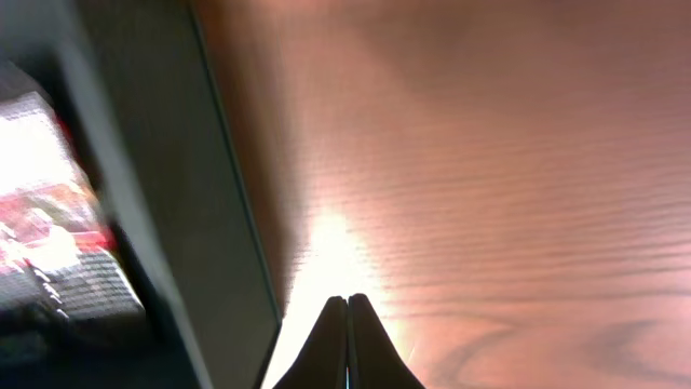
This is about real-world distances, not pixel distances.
[request] So how far is point (663, 21) from point (364, 173)?
[reply] Just about 5.8 inches.
[request] how far away is point (434, 347) from the camera in this shot
[reply] Depth: 8.2 inches.
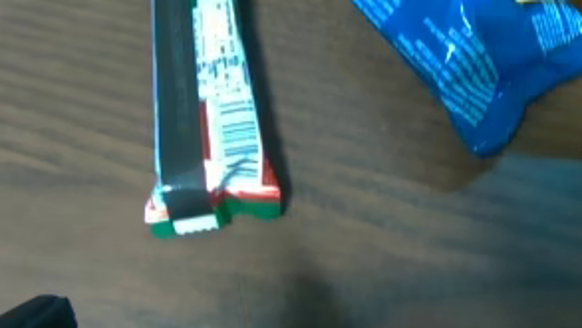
[request] So how far is point (477, 325) from point (138, 251)?
[reply] Just about 3.9 inches.
[request] how far away is point (195, 169) from the camera in this shot
[reply] Depth: 7.5 inches.
